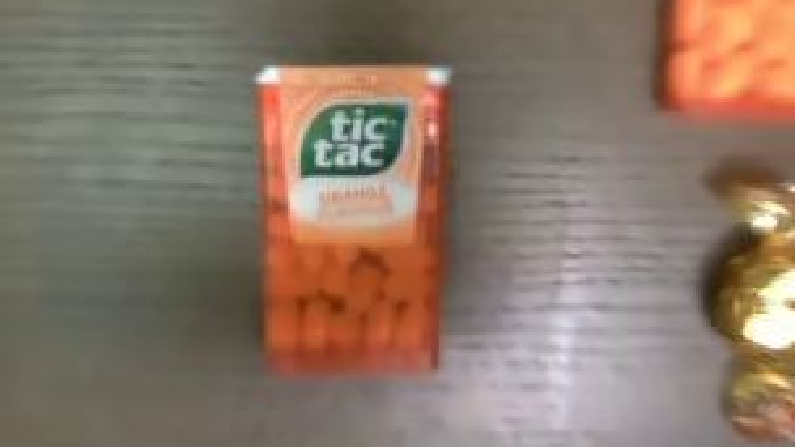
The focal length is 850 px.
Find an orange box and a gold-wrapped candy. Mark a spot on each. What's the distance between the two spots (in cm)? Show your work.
Orange box: at (351, 118), depth ≈ 16.7 cm
Gold-wrapped candy: at (775, 301), depth ≈ 17.9 cm
Difference across the image ≈ 9.7 cm
Depth difference = 17.9 - 16.7 = 1.2 cm
Straight-line distance = √(difference across the image² + depth difference²) = √(9.7² + 1.2²) = 9.8 cm
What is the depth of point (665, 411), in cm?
19.4
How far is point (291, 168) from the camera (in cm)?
16.9
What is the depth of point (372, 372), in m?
0.184
